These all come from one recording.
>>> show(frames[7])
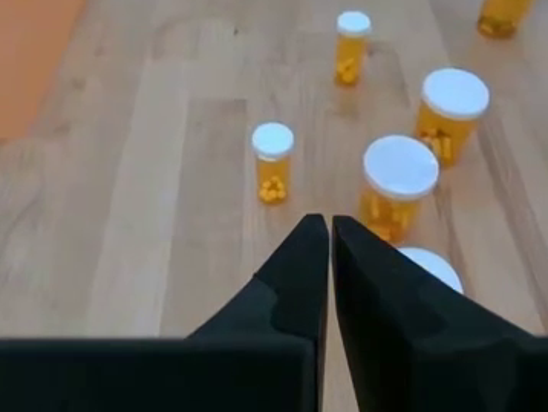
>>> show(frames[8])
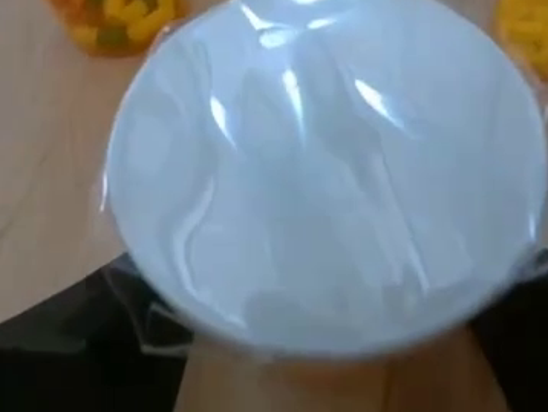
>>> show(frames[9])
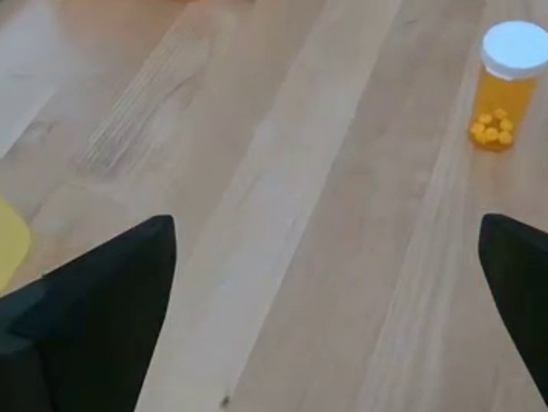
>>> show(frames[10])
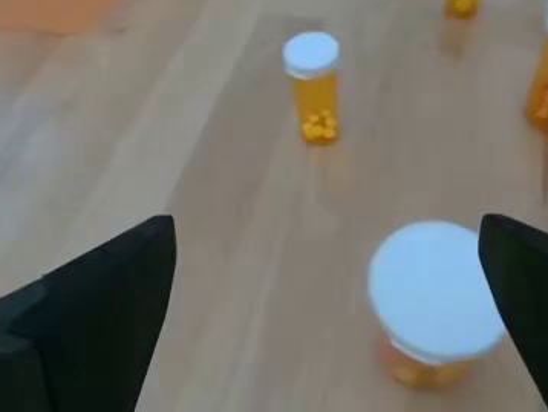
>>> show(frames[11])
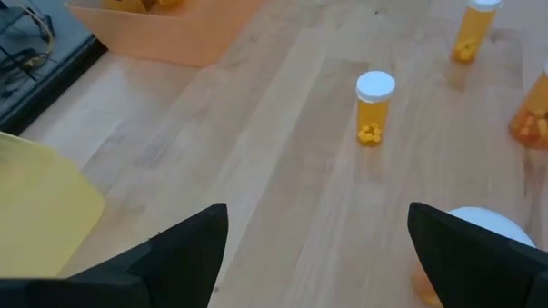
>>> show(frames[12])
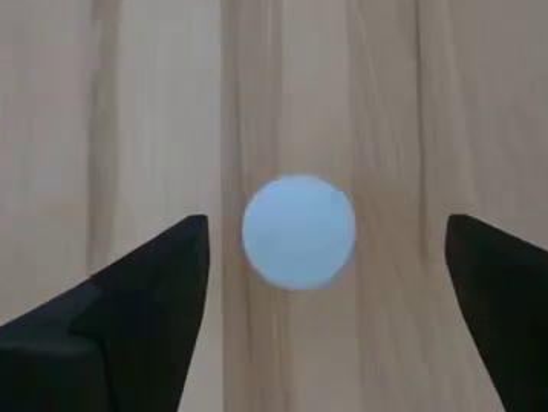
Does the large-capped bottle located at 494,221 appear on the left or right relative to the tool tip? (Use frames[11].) right
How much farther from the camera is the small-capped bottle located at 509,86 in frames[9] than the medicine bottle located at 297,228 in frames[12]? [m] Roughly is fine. 0.09
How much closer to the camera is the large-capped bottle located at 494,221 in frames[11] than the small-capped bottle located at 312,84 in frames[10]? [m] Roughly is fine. 0.10
